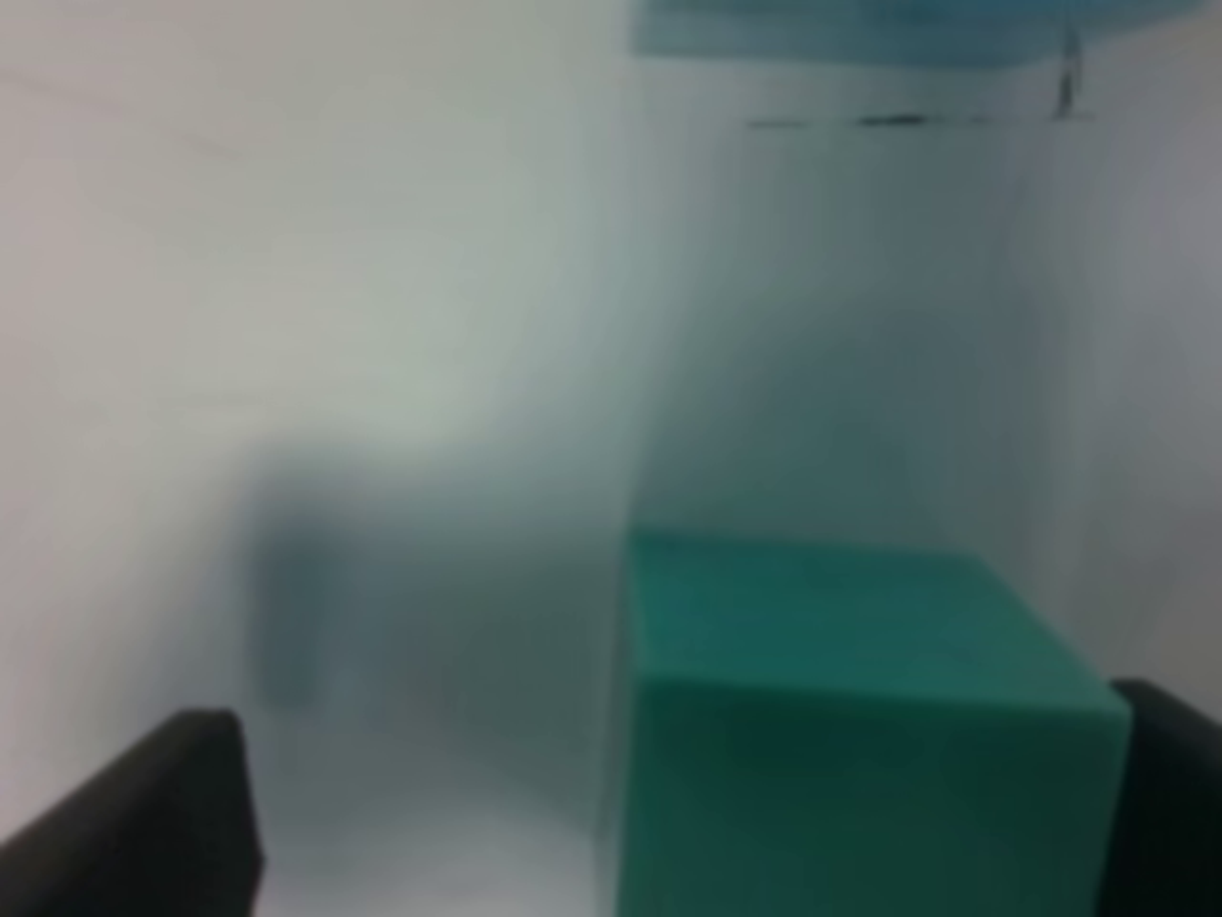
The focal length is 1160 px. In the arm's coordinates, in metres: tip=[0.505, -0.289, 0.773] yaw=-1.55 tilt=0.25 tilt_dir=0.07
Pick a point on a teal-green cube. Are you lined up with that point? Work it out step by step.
Teal-green cube: pixel (860, 747)
Where the gripper would land: (639, 749)
Offset right in the picture ≈ 0.017 m
Offset up in the picture ≈ 0.011 m
Picture right, in the arm's axes = (cos(yaw), sin(yaw)) = (cos(-1.55), sin(-1.55)) = (0.021, -1.000)
Picture up, in the arm's axes = (-sin(yaw), cos(yaw)) = (1.000, 0.021)
Move = offset right * picture right + offset up * picture up = 0.017 * (0.021, -1.000) + 0.011 * (1.000, 0.021) = (0.011, -0.017) m
New position = tip + move = (0.505, -0.289) + (0.011, -0.017) = (0.516, -0.306) m
Length of the move = sqrt(0.011^2 + (-0.017)^2) = 0.02025 m
Lined up (within 0.02 m)? 0.02025 >= 0.02, so no
